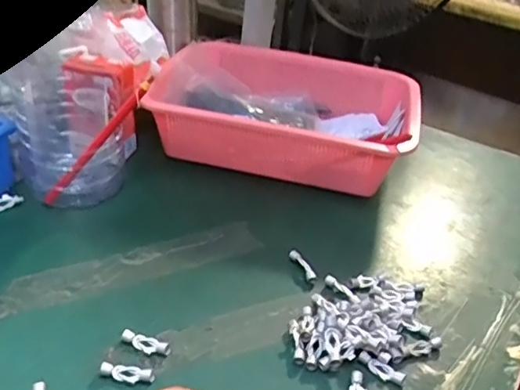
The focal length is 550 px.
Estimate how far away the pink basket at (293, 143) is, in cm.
64.7
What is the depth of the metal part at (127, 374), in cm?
39.0
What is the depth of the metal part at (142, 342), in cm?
41.1
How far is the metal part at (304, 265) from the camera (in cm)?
49.4
